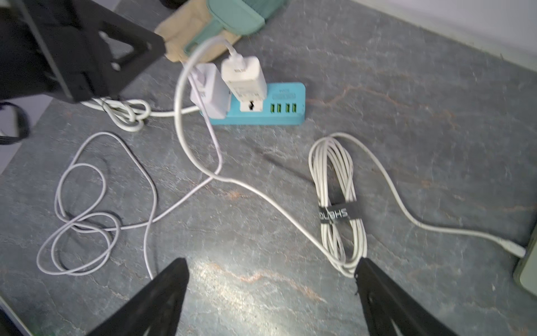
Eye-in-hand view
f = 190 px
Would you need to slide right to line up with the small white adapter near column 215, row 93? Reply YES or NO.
NO.
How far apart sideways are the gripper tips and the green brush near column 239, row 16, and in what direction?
That's 5.1 cm left.
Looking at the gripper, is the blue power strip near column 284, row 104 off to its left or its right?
Going by the photo, right.
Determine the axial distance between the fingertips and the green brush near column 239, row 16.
Still 32.0 cm.
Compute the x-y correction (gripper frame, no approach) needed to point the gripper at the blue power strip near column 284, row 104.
The alignment correction needed for the blue power strip near column 284, row 104 in the gripper frame is 2.1 cm right and 4.1 cm up.
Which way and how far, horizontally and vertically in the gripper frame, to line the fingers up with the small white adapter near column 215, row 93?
Move the gripper 7.0 cm left and 5.6 cm up.
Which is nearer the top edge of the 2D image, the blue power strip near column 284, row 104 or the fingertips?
The blue power strip near column 284, row 104 is nearer the top of the 2D image than the fingertips.
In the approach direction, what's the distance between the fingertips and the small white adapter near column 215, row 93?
19.4 cm or so.
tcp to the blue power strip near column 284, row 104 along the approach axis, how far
Around 21.3 cm forward.
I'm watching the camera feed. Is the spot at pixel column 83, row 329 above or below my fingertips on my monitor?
In the image, the spot at pixel column 83, row 329 is below the fingertips.
